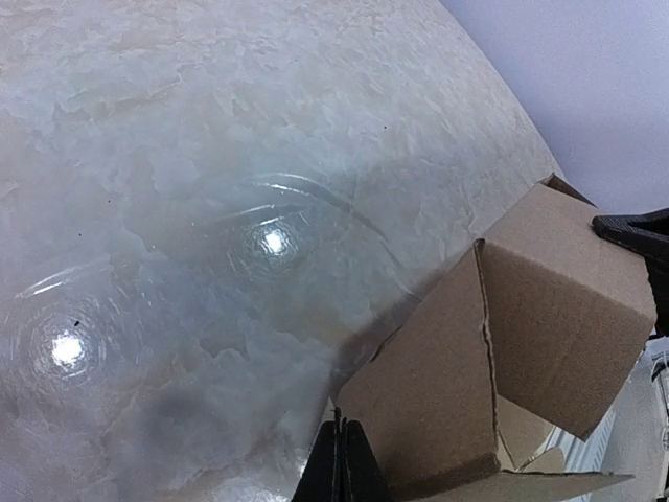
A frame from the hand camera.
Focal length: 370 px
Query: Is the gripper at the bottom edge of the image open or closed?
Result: It appears closed.
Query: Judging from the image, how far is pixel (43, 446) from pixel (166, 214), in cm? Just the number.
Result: 12.2
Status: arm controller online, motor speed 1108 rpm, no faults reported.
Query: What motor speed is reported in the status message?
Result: The reported motor speed is 1108 rpm.
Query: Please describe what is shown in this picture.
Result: The picture shows brown cardboard with open flaps on a glossy, marble-patterned surface, with black gripper fingers at the bottom edge and another black tool at the right.
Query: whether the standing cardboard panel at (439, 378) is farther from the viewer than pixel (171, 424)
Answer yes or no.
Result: no
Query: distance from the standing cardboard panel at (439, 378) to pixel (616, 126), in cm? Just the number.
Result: 65.8
